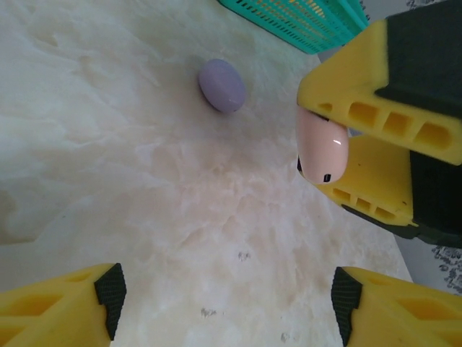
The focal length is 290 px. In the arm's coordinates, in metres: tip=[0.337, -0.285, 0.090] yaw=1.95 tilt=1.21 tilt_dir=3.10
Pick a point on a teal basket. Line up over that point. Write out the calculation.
Teal basket: pixel (315, 25)
Going straight down, the gripper lands at: (115, 302)
Error right in the image ≈ 0.185 m
Error up in the image ≈ 0.389 m
Image right, in the arm's axes = (cos(yaw), sin(yaw)) = (cos(1.95), sin(1.95)) = (-0.370, 0.929)
Image up, in the arm's axes = (-sin(yaw), cos(yaw)) = (-0.929, -0.370)
Move = error right × image right + error up × image up = 0.185 × (-0.370, 0.929) + 0.389 × (-0.929, -0.370) = (-0.430, 0.028) m
Goal = tip + move = (0.337, -0.285) + (-0.430, 0.028) = (-0.093, -0.257) m
Length of the move = √((-0.430)² + 0.028²) = 0.431 m
Lined up to begin with (within 0.02 m)? 0.431 ≥ 0.02, so no
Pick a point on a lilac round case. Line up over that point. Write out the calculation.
Lilac round case: pixel (221, 84)
Going straight down, the gripper lands at: (115, 302)
Error right in the image ≈ 0.043 m
Error up in the image ≈ 0.172 m
Image right, in the arm's axes = (cos(yaw), sin(yaw)) = (cos(1.95), sin(1.95)) = (-0.370, 0.929)
Image up, in the arm's axes = (-sin(yaw), cos(yaw)) = (-0.929, -0.370)
Move = error right × image right + error up × image up = 0.043 × (-0.370, 0.929) + 0.172 × (-0.929, -0.370) = (-0.176, -0.024) m
Goal = tip + move = (0.337, -0.285) + (-0.176, -0.024) = (0.161, -0.309) m
Length of the move = √((-0.176)² + (-0.024)²) = 0.178 m
Lined up to begin with (within 0.02 m)? 0.178 ≥ 0.02, so no
